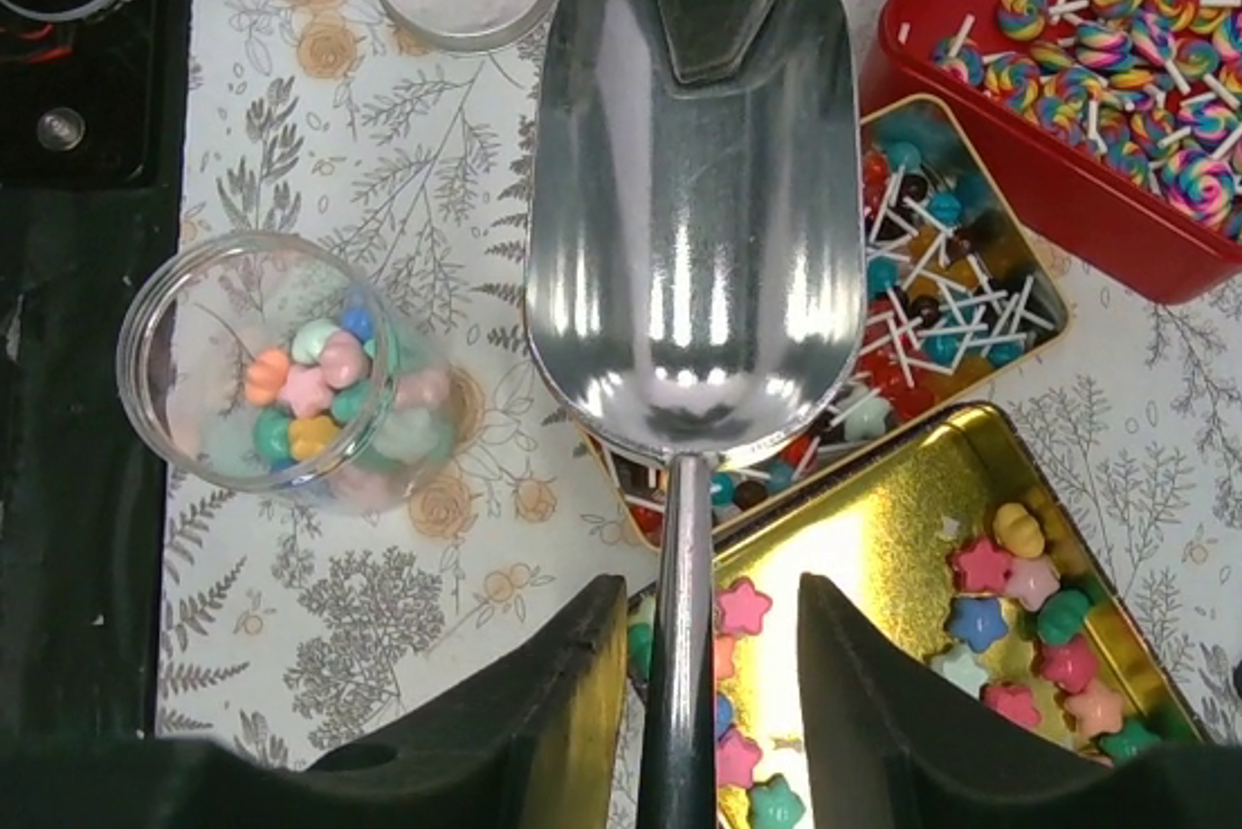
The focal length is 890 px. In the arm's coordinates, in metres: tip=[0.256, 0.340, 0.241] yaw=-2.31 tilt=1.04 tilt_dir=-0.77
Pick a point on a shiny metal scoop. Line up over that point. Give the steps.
Shiny metal scoop: at (697, 234)
Where the gripper would land: (711, 595)
Error right in the image ~ -0.002 m
Error up in the image ~ 0.063 m
Image right, in the arm's axes = (cos(yaw), sin(yaw)) = (cos(-2.31), sin(-2.31)) = (-0.674, -0.739)
Image up, in the arm's axes = (-sin(yaw), cos(yaw)) = (0.739, -0.674)
Move = error right * image right + error up * image up = -0.002 * (-0.674, -0.739) + 0.063 * (0.739, -0.674) = (0.048, -0.041) m
New position = tip + move = (0.256, 0.340) + (0.048, -0.041) = (0.304, 0.299) m
Distance to move = sqrt(0.048**2 + (-0.041)**2) = 0.063 m
Lined up already (within 0.02 m)? 0.063 >= 0.02, so no
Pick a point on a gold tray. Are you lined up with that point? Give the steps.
Gold tray: at (877, 526)
Where the gripper would land: (711, 595)
Error right in the image ~ 0.078 m
Error up in the image ~ 0.037 m
Image right, in the arm's axes = (cos(yaw), sin(yaw)) = (cos(-2.31), sin(-2.31)) = (-0.674, -0.739)
Image up, in the arm's axes = (-sin(yaw), cos(yaw)) = (0.739, -0.674)
Move = error right * image right + error up * image up = 0.078 * (-0.674, -0.739) + 0.037 * (0.739, -0.674) = (-0.025, -0.083) m
New position = tip + move = (0.256, 0.340) + (-0.025, -0.083) = (0.231, 0.257) m
Distance to move = sqrt((-0.025)**2 + (-0.083)**2) = 0.087 m
Lined up (within 0.02 m)? 0.087 >= 0.02, so no
